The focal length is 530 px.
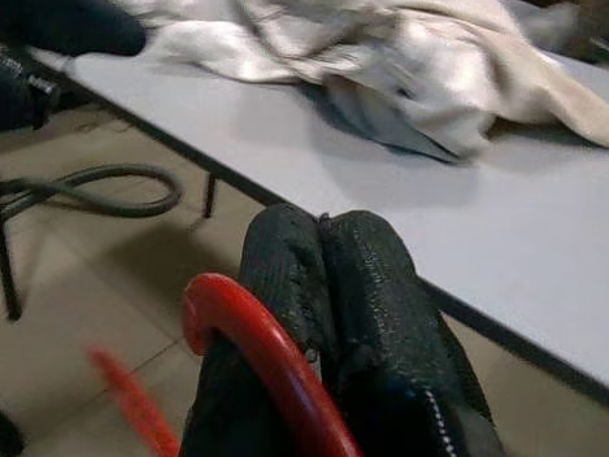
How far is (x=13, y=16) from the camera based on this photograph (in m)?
0.22

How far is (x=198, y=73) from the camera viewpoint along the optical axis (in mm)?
503

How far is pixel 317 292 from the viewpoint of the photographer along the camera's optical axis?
6.8 centimetres

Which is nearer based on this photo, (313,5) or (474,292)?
(474,292)

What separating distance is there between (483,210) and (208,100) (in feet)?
0.81

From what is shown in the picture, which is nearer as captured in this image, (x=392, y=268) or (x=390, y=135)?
(x=392, y=268)

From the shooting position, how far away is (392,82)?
405mm

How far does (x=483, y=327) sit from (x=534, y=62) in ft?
1.02

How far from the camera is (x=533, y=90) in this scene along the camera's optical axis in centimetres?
48.0

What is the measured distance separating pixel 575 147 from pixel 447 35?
0.20 m

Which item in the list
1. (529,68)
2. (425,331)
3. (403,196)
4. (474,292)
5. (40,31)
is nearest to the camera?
(425,331)

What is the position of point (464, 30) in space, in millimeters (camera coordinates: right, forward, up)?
(142, 469, 176)

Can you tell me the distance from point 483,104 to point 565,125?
202mm

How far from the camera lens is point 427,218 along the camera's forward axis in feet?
1.21

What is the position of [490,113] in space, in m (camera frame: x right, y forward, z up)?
(0.148, 0.426, 0.092)

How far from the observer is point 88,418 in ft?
3.07

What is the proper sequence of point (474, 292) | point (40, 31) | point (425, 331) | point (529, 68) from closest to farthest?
1. point (425, 331)
2. point (40, 31)
3. point (474, 292)
4. point (529, 68)

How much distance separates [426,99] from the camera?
40.3 centimetres

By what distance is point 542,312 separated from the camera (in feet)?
1.02

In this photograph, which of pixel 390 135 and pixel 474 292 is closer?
pixel 474 292

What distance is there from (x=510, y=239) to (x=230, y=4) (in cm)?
43.3

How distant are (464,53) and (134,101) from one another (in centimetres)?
27.1

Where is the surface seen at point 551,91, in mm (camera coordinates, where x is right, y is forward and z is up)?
(229, 497, 127)
